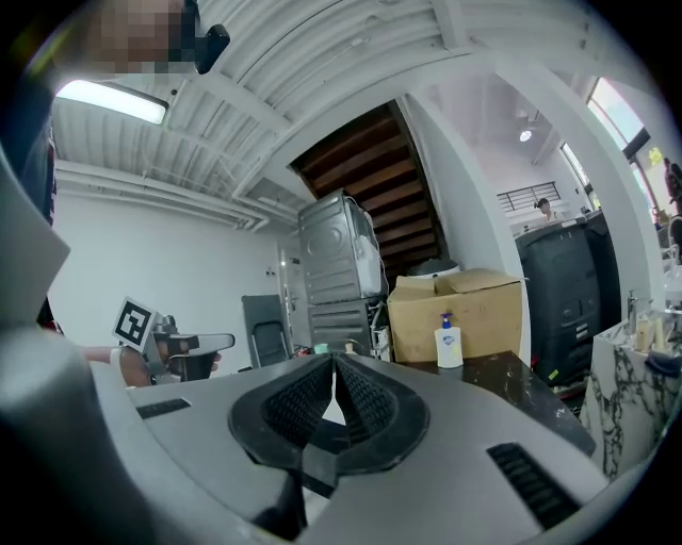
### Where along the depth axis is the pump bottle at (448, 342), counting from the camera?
approx. 0.48 meters

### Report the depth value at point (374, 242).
approx. 1.39 meters

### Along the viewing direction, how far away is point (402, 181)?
approx. 1.68 meters

